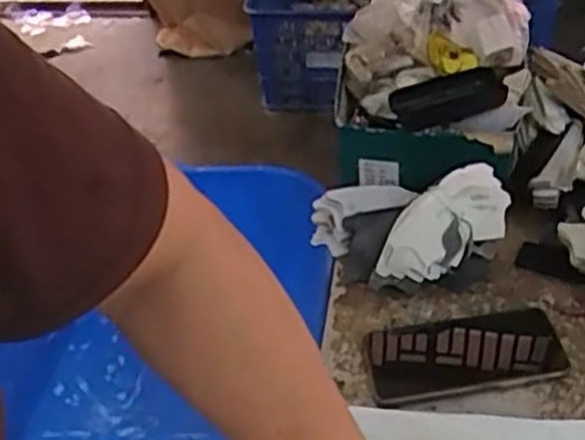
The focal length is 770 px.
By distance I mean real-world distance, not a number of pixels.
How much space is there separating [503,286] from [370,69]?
0.274 meters

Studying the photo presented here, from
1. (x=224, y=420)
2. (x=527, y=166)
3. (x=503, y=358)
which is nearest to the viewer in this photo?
(x=224, y=420)

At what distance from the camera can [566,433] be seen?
54.7 centimetres

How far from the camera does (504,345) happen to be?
641mm

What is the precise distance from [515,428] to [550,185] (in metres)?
0.274

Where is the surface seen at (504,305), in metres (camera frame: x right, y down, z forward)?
(0.192, 0.077, 0.678)

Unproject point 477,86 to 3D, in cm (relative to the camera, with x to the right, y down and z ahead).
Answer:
(17.9, -12.9, 73.6)

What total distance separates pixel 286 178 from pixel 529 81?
32.1 centimetres

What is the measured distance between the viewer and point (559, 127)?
790 mm

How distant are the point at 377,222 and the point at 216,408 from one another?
364mm

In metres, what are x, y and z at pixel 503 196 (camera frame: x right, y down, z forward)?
(0.187, -0.021, 0.669)

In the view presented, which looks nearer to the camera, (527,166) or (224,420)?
(224,420)

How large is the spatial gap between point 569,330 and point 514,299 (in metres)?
0.059

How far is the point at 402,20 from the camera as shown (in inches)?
31.69

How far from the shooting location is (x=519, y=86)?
77.9cm

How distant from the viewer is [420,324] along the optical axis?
667 mm

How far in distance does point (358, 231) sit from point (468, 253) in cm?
10.6

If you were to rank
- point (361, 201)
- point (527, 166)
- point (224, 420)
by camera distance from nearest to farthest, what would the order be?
point (224, 420) → point (361, 201) → point (527, 166)

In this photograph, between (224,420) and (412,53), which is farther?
(412,53)

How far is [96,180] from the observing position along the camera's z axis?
24.10 inches

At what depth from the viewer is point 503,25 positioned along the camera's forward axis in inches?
31.52

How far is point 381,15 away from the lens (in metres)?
0.845

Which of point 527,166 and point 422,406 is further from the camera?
point 527,166
